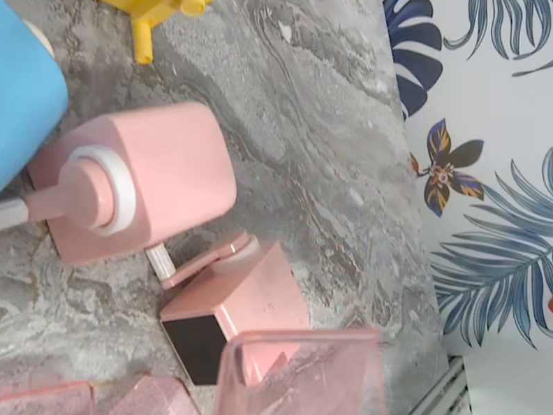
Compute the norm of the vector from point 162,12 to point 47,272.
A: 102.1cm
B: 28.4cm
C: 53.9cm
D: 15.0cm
D: 15.0cm
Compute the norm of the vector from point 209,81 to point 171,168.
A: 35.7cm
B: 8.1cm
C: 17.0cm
C: 17.0cm
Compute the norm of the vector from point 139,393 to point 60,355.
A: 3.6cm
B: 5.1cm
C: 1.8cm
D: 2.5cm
B: 5.1cm
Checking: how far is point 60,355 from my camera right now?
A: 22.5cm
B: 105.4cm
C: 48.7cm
A: 22.5cm
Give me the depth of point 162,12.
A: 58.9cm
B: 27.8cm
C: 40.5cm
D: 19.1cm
B: 27.8cm
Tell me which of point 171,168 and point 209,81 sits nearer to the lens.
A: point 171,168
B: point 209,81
A: point 171,168
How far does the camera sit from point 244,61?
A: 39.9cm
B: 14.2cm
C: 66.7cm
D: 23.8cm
A: 39.9cm
